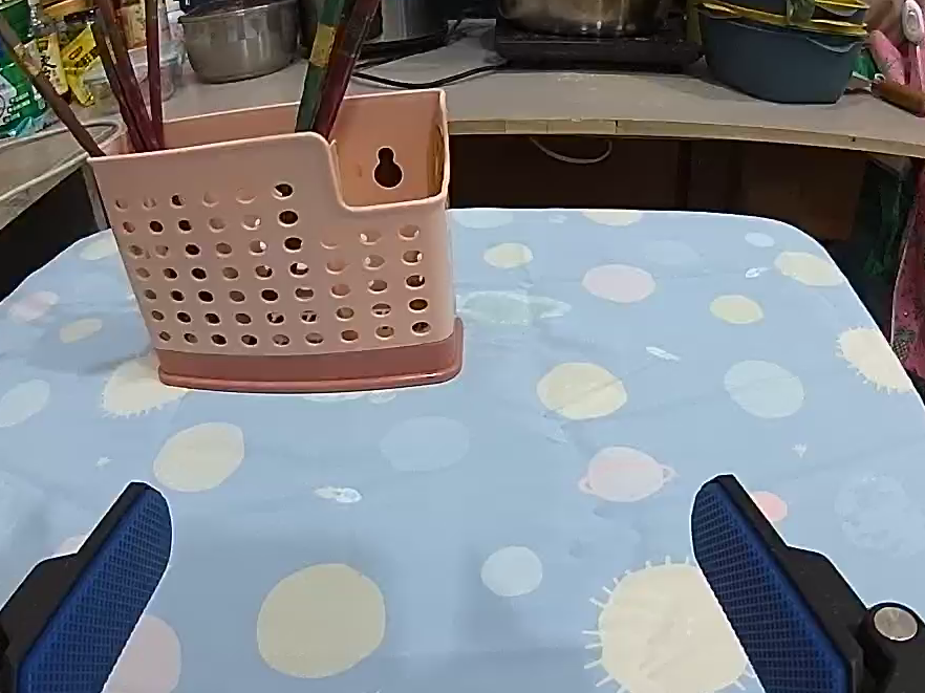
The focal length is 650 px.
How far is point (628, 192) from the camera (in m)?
0.79
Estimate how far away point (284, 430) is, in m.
0.33
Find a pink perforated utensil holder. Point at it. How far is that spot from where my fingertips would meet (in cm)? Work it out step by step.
Where the fingertips would meet: at (438, 488), depth ≈ 12.9 cm
Pink perforated utensil holder: at (285, 260), depth ≈ 31.9 cm
Ahead = object depth − fingertip depth = 31.9 − 12.9 = 19.0 cm
Right of the fingertips ≈ -7.5 cm
Down from the fingertips ≈ -6.1 cm
Distance = √(ahead² + right² + down²) = √(19.0² + (-7.5)² + (-6.1)²) = 21.3 cm
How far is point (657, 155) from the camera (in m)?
0.76
